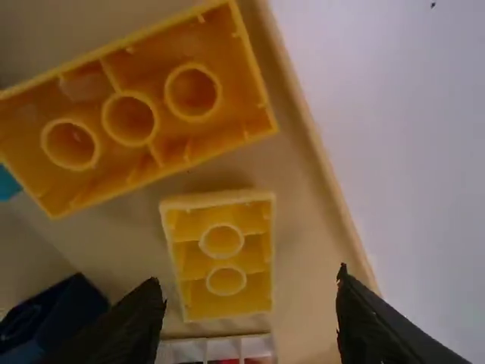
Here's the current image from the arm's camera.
TCP correction for the small yellow block located at 225,258: Left: 0.8 cm; up: 1.1 cm
measured fingertip distance to the larger yellow brick located at 130,120: 6.3 cm
